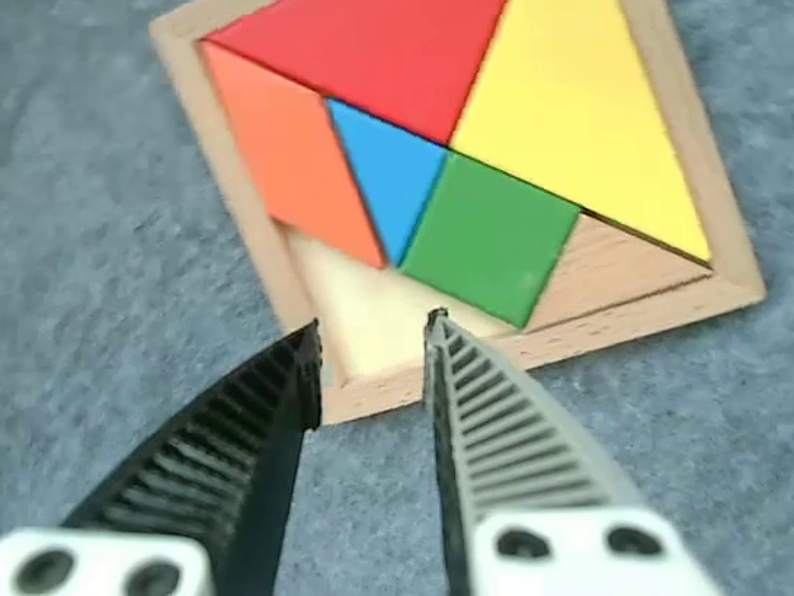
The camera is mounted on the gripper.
Nudge the orange parallelogram a little leftward in the picture: are the yellow triangle at (576, 89) and the orange parallelogram then closer together or further apart?
=> further apart
Would it be false to say the green square is to the right of the orange parallelogram from the camera's view?
=> no
An arrow in the image starts at the small blue triangle at (387, 166) and ends at the yellow triangle at (576, 89). Ignoring vertical movement, which way does it point, right or left?
=> right
Reading the picture upward from its lower edge, which comes last, the red triangle at (394, 16) or the orange parallelogram?
=> the red triangle
